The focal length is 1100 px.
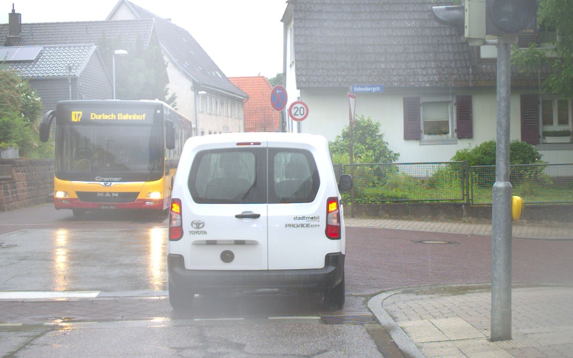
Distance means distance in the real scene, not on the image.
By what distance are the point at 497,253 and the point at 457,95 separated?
1582 centimetres

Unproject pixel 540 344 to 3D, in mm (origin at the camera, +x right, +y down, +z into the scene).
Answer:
(2001, 1295, 8662)

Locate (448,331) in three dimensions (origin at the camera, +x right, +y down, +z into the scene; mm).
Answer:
(1399, 1307, 9504)

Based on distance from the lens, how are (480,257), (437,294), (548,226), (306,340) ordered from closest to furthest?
(306,340)
(437,294)
(480,257)
(548,226)

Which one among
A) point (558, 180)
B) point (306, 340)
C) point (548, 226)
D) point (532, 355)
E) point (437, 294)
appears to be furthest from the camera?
point (558, 180)

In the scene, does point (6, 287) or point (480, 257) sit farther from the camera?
point (480, 257)

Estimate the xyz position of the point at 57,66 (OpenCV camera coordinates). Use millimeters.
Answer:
(-10473, -5119, 50382)

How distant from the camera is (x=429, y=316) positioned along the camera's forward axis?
34.8ft

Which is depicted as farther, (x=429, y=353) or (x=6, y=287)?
(x=6, y=287)

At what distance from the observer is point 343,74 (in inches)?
1276

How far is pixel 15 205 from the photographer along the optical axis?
29747mm

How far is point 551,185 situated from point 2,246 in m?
19.2

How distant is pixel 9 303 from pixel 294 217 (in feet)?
11.6

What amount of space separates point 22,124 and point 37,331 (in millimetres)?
25766

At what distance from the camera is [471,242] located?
62.3 ft

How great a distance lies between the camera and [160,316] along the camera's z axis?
10.7 m

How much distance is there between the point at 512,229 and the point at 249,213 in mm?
11962

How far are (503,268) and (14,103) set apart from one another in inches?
914

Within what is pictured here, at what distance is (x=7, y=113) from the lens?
114 ft

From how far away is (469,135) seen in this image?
1285 inches

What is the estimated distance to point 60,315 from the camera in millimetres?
11201

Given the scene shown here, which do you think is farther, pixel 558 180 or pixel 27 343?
pixel 558 180

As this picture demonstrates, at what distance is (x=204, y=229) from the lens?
10539 mm
